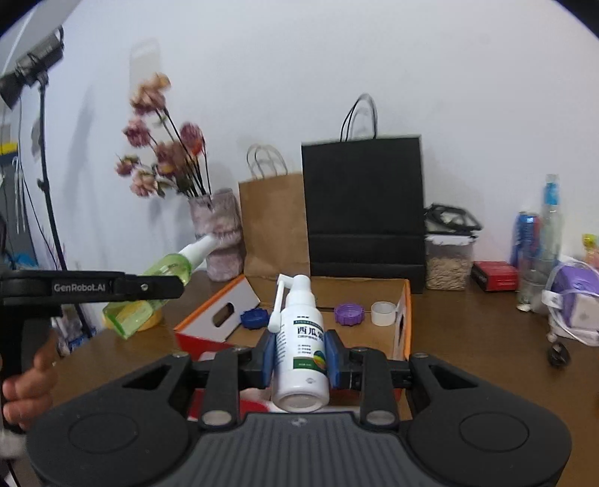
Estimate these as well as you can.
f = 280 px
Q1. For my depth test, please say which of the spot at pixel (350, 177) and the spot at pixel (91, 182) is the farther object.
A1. The spot at pixel (91, 182).

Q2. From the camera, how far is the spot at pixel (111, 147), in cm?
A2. 89.3 cm.

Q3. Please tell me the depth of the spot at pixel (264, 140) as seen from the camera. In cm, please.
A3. 67.5 cm.

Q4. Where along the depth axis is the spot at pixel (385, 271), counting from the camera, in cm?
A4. 57.3 cm.

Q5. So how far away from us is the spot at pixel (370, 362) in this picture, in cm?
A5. 8.8 cm.

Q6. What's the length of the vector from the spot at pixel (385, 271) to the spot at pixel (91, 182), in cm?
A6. 134.9 cm.

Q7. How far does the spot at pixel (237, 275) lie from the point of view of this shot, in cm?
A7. 77.2 cm.

